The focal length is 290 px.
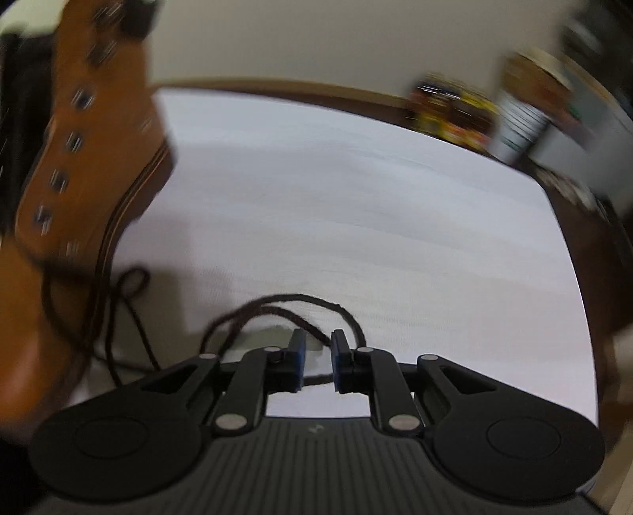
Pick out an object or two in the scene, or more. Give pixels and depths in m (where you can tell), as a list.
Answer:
- table [376, 206]
- boot [82, 166]
- lace [300, 298]
- white bucket [522, 123]: 1.238 m

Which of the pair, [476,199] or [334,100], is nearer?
[476,199]

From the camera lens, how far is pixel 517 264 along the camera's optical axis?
0.671 ft

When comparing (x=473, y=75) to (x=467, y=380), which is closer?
(x=467, y=380)

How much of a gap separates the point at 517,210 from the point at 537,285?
3.44 inches

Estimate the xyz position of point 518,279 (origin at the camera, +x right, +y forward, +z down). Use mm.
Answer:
(158, 195, 8)

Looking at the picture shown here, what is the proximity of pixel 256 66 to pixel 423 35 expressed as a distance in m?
0.92

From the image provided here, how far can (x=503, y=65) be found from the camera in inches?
45.50

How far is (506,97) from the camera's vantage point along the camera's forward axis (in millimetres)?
1258

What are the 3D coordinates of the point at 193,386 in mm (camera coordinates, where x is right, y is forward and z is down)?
(-31, 64, 29)

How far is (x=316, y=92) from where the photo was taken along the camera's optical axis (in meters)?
1.45

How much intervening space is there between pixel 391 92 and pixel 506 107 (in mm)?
711

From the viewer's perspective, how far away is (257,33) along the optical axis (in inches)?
44.28

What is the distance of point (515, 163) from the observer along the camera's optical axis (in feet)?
4.95

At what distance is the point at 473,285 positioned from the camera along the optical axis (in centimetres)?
18.5

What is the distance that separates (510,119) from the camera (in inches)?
50.05

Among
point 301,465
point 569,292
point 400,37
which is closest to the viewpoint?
point 301,465

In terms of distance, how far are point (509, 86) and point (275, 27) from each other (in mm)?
1345
